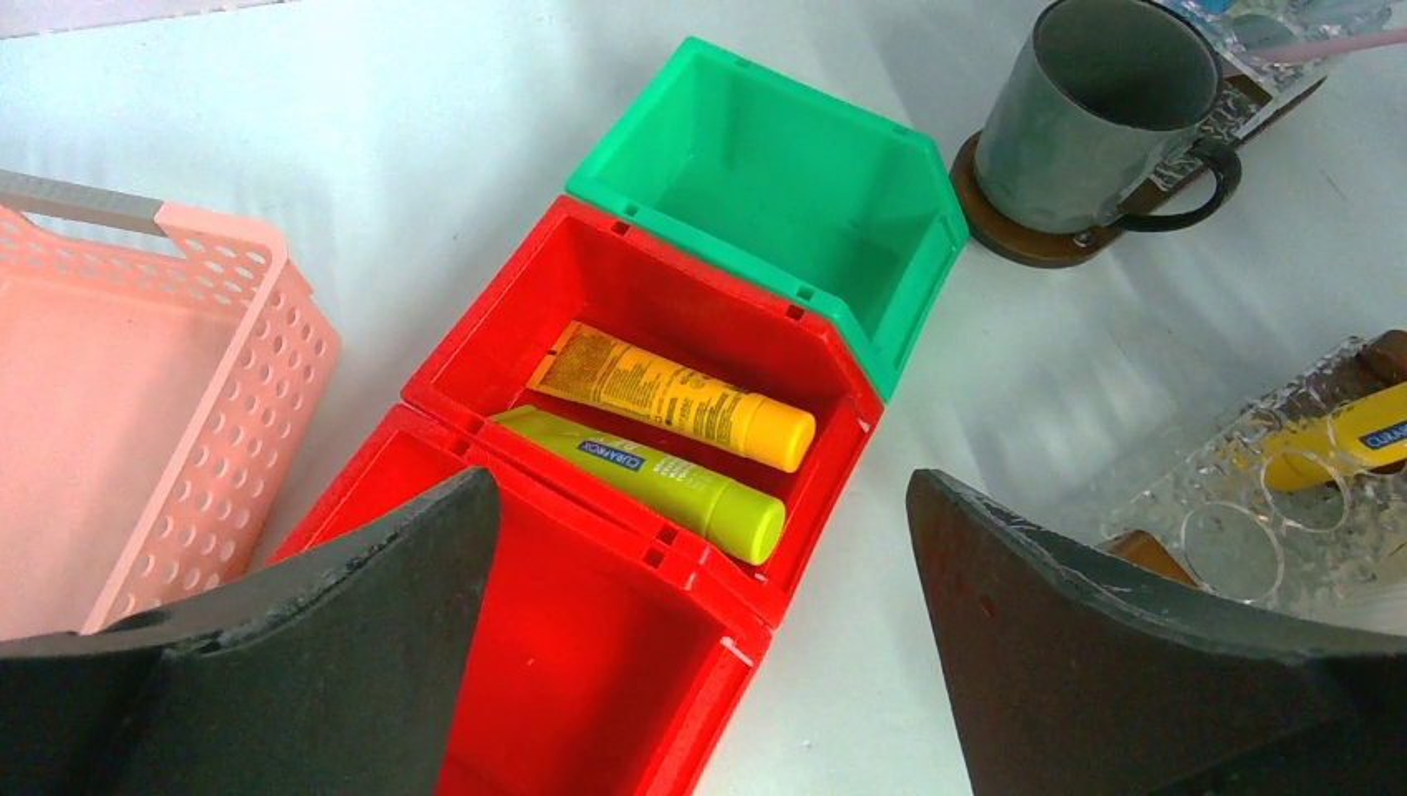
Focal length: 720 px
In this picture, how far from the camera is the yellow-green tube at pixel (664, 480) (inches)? 12
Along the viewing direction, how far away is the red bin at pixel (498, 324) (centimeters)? 32
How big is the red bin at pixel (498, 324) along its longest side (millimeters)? 183
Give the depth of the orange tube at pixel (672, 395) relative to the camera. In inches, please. 13
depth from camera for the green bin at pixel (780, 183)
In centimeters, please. 42
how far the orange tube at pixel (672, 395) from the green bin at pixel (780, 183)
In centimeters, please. 16
